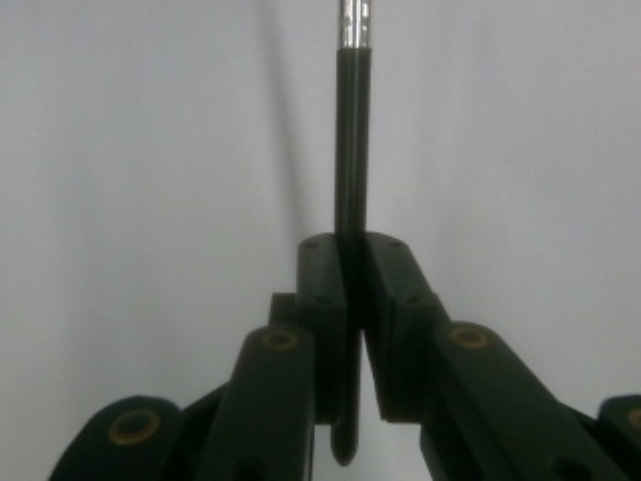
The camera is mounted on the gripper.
Prompt: I need to know which of the handle @ 349,151 and point 639,67 is farther from the camera.
Response: Point 639,67 is further away.

Prompt: How far is point 37,97 from me, looking through this camera?
Response: Approximately 16.8cm.

Prompt: Depth reading at point 131,21?
Response: 17.0cm from the camera.

Prompt: Depth reading at point 123,187?
Response: Approximately 16.2cm.

Prompt: Say the depth of point 497,169.
Response: The camera is 15.9cm from point 497,169.

